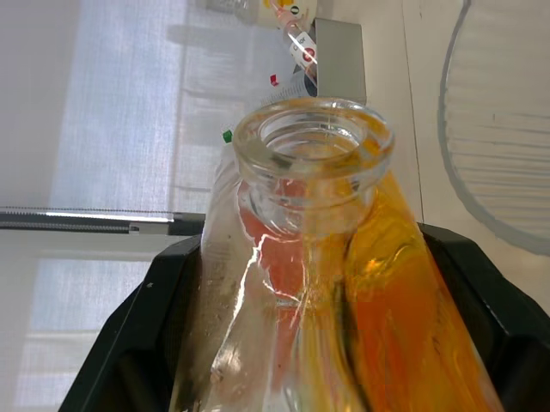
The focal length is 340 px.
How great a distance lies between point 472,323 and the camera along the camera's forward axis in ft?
0.217

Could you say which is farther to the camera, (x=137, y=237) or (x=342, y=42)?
(x=137, y=237)

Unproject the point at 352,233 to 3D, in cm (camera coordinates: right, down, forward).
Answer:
(1.7, 0.6, 7.4)

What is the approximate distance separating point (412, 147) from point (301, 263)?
0.232 metres

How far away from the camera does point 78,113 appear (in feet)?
2.430

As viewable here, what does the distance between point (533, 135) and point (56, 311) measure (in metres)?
0.772

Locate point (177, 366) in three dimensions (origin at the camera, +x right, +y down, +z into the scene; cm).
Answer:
(-1.9, 3.2, 6.7)

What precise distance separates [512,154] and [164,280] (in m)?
0.183

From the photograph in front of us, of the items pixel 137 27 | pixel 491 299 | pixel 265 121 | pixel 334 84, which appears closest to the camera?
pixel 491 299

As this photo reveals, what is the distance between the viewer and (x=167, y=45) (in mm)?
818

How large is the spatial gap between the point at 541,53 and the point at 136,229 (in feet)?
2.196

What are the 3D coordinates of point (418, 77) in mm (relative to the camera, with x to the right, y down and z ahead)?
(114, -100, 264)

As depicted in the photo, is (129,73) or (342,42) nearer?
(342,42)

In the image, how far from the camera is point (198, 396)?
2.51 inches

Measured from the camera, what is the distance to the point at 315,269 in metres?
0.070

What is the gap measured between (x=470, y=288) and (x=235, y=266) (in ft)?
0.159

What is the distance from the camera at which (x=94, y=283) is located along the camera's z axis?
0.667m

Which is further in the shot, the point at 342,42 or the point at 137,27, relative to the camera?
the point at 137,27

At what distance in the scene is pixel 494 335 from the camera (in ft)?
0.203

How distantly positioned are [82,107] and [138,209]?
26.7 cm

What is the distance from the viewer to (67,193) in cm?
70.0

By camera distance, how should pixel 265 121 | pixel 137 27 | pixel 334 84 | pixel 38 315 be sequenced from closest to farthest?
pixel 265 121 < pixel 334 84 < pixel 38 315 < pixel 137 27

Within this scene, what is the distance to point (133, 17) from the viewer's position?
2.660ft
